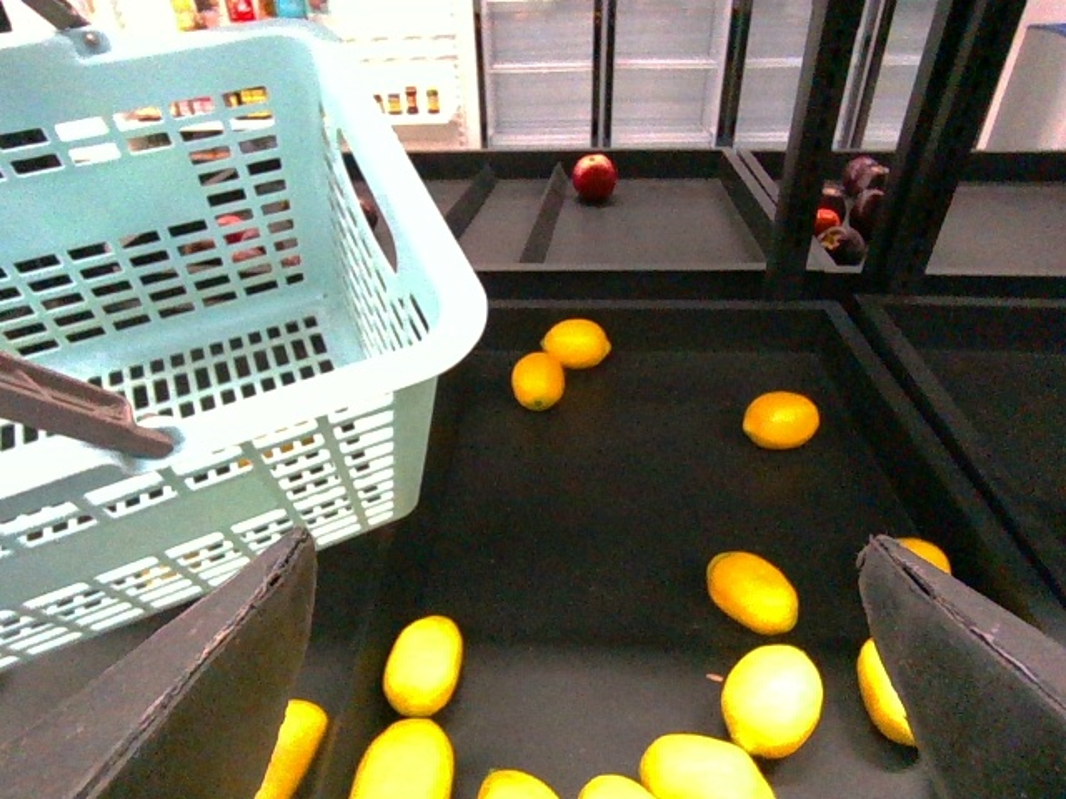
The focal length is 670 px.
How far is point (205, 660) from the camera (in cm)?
7.1
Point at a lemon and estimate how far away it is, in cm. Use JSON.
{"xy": [775, 701], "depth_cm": 46.6}
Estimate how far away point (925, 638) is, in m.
0.086
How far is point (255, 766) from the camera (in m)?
0.084
